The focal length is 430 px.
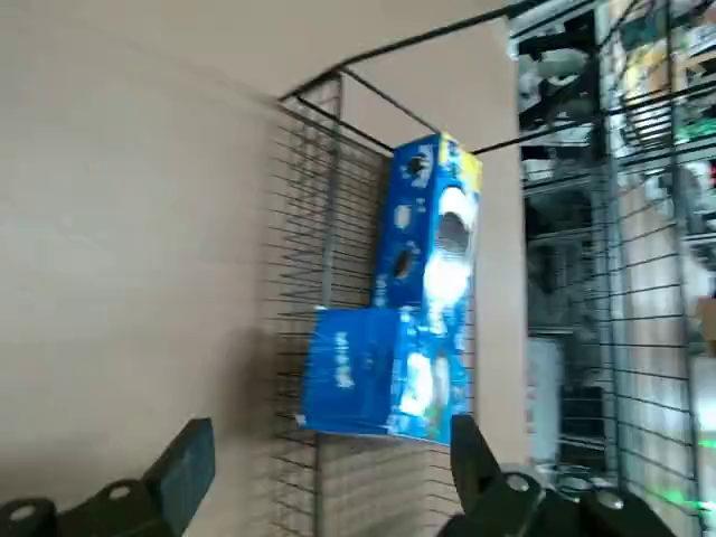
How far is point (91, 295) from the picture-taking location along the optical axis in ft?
0.700

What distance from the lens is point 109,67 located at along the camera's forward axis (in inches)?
9.02

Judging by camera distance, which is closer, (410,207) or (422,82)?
(410,207)

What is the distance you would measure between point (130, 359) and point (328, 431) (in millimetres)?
109

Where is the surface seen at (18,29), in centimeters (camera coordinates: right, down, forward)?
(-16.0, -11.3, 20.2)

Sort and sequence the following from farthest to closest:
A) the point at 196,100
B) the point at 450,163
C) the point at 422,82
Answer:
the point at 422,82 > the point at 450,163 > the point at 196,100

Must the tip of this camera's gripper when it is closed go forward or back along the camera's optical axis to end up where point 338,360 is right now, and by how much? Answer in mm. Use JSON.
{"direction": "forward", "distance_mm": 72}

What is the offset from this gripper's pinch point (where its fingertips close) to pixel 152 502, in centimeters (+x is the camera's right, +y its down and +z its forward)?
(-3.8, -0.3, -6.0)

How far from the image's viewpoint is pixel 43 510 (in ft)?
0.305

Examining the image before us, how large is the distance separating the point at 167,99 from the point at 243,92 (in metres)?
0.055

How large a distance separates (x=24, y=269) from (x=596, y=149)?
50.95 inches

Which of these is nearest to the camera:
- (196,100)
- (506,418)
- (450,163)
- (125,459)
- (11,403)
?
(11,403)

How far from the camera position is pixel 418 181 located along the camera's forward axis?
1.171 feet

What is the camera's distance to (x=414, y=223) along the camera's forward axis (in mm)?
347

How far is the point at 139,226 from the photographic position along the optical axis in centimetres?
23.3

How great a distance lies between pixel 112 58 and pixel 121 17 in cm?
2.6

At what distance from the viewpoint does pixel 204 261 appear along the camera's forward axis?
0.258 metres

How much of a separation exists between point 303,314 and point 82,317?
0.452 ft

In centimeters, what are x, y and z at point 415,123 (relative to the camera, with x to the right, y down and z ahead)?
(5.6, -14.7, 43.3)

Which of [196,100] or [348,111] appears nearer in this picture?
[196,100]

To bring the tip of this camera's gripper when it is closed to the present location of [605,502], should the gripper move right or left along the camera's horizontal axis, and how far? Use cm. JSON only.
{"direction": "right", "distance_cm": 6.0}

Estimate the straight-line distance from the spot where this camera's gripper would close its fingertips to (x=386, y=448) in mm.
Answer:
221

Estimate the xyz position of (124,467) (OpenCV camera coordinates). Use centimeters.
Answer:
(-11.9, 9.9, 21.7)

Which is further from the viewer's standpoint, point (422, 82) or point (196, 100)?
point (422, 82)

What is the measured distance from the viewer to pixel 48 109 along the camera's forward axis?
208 mm

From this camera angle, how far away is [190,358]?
247 millimetres

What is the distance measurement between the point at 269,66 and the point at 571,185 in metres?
1.113
